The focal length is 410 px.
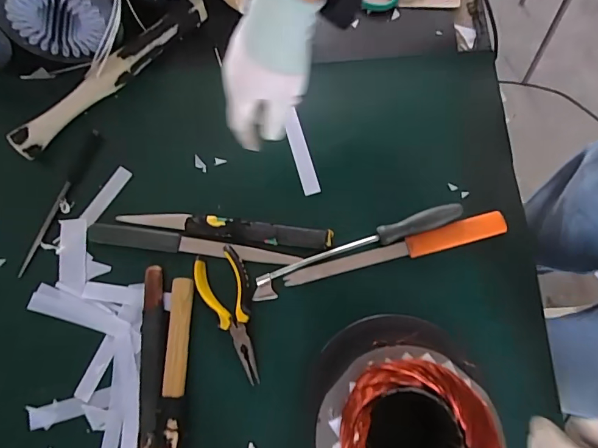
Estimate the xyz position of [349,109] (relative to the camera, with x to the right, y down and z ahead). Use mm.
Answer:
(72, -165, 597)

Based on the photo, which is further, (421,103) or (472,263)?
(421,103)

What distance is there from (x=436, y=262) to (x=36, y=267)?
1.631ft

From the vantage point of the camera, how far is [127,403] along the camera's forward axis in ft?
1.540

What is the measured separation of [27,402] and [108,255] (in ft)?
0.654

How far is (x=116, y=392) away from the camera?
478 millimetres

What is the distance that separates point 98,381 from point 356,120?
1.561 ft

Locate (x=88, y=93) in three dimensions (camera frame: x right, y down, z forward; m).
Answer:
(-0.293, -0.182, 0.576)

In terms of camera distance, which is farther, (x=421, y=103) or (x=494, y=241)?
(x=421, y=103)

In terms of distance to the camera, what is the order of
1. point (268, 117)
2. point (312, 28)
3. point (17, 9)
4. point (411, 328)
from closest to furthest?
point (312, 28) → point (268, 117) → point (411, 328) → point (17, 9)

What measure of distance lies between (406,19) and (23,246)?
617 millimetres

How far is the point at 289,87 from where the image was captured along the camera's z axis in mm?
363

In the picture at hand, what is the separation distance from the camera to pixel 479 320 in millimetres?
489

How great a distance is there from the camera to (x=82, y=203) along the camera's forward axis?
550 millimetres

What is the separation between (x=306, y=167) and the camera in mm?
522

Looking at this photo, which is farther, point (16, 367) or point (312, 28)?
point (16, 367)

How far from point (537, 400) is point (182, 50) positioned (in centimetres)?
66.0

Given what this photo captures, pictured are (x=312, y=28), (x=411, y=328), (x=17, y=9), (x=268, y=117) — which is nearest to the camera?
(x=312, y=28)

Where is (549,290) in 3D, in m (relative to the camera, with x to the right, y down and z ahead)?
(0.745, 0.197, 1.231)

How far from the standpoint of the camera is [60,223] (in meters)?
0.539

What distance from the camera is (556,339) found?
0.614 metres

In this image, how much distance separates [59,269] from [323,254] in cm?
33.1

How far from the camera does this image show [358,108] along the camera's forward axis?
596 millimetres
